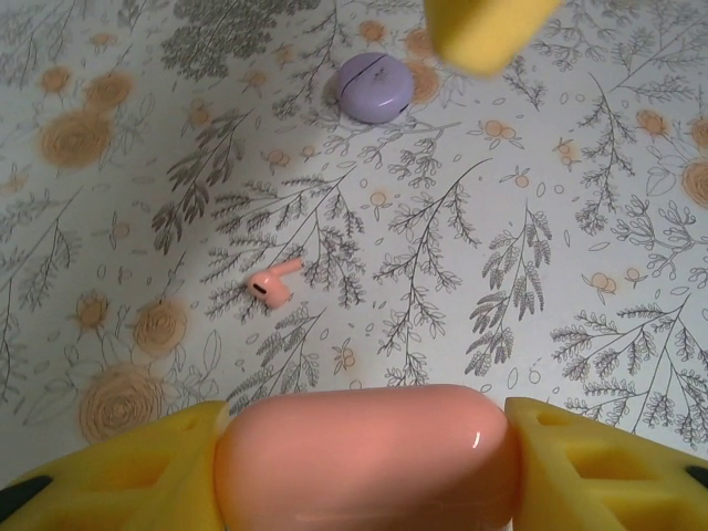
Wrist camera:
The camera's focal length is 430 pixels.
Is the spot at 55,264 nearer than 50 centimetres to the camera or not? yes
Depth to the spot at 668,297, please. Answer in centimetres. ~23.5 centimetres
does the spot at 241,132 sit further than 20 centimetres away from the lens yes
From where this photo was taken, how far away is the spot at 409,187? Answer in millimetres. ~260 millimetres
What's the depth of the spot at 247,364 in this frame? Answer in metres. ~0.216 metres
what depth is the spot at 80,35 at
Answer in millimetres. ~305 millimetres
